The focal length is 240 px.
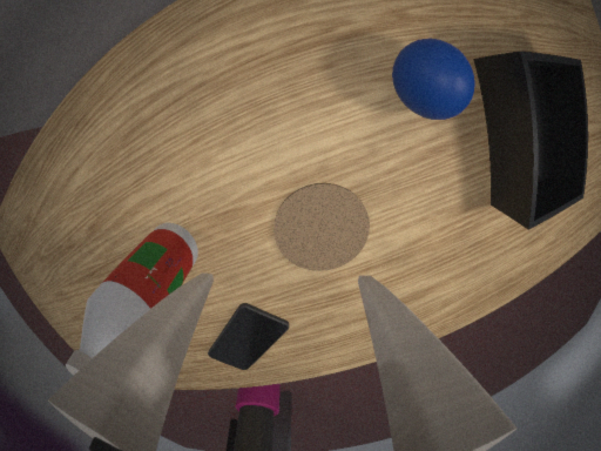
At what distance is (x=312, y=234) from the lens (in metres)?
0.233

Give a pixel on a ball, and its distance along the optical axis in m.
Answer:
[433, 79], 0.122 m

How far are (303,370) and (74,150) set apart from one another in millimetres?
448

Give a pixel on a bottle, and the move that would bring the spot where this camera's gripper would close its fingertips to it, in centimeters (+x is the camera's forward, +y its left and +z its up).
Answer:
(135,288), offset (1.0, 11.0, -1.5)

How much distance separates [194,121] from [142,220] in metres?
0.124

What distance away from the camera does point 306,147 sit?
0.202 meters

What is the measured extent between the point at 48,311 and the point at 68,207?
0.375m

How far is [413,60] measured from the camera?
0.409ft

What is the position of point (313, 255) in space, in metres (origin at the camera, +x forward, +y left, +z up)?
(0.244, -0.014, -0.030)

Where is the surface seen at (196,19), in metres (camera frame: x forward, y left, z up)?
(0.146, 0.092, 0.182)

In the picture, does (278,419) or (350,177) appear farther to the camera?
(278,419)

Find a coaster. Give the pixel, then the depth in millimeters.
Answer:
[321, 227], 230 millimeters

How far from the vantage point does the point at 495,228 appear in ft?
0.783

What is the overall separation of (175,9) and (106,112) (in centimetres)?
12.3

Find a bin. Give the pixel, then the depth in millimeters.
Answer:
(520, 133), 142 millimeters

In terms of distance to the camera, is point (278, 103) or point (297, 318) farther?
point (297, 318)

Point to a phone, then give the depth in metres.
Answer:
(247, 336), 0.293 metres

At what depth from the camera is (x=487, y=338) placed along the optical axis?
5.119ft

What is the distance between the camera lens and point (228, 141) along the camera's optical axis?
19.8 centimetres

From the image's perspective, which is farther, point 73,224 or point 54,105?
point 54,105

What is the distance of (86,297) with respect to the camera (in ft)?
0.940

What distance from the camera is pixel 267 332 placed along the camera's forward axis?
28.9 centimetres
